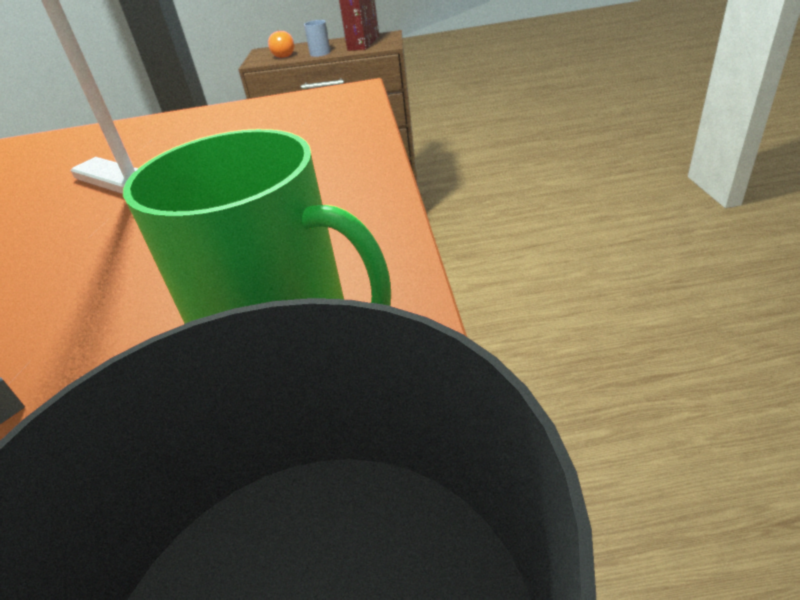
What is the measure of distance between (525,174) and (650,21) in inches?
92.16

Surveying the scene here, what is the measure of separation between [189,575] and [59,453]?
0.252 ft

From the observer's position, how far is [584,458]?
1.271 m

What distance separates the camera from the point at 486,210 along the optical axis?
215.4 cm

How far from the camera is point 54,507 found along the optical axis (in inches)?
7.25

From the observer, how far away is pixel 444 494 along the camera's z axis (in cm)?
23.8

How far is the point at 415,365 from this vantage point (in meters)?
0.203

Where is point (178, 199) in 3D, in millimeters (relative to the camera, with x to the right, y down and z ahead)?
(-115, -52, 292)

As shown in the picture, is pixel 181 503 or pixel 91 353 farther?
pixel 91 353

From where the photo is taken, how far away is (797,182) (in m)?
2.056

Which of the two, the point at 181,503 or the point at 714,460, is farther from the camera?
the point at 714,460

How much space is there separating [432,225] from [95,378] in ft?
6.447

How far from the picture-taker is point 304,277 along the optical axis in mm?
265

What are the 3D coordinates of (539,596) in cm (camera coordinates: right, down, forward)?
(4.7, 9.9, 18.7)

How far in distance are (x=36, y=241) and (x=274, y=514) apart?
0.363m

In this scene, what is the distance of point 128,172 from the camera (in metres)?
0.509

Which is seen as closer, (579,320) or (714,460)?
(714,460)
